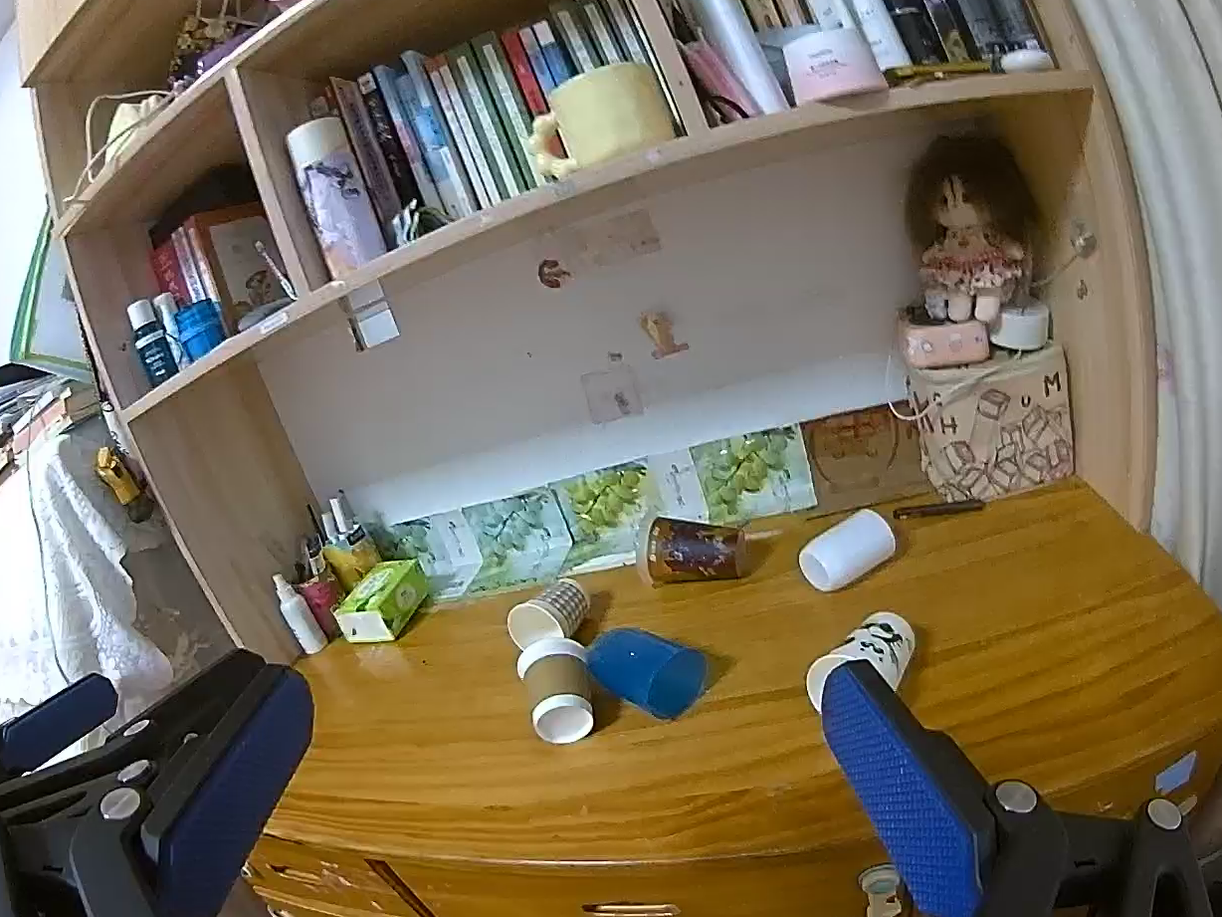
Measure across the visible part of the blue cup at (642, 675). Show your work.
Real span ≈ 6.6 cm
Edge pixels: (629, 703), (662, 637)
Span in the image = sqrt((662 - 629)^2 + (703 - 637)^2) = 74 px
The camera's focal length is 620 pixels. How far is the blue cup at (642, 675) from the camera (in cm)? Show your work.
Depth = focal length * real span / span in the image = 620 * 6.6 / 74 = 55.3 cm
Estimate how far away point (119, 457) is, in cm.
69.8
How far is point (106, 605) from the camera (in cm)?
65.0
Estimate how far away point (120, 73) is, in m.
0.577
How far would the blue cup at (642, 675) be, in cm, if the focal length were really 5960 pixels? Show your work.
Depth = focal length * real span / span in the image = 5960 * 6.6 / 74 = 531.6 cm
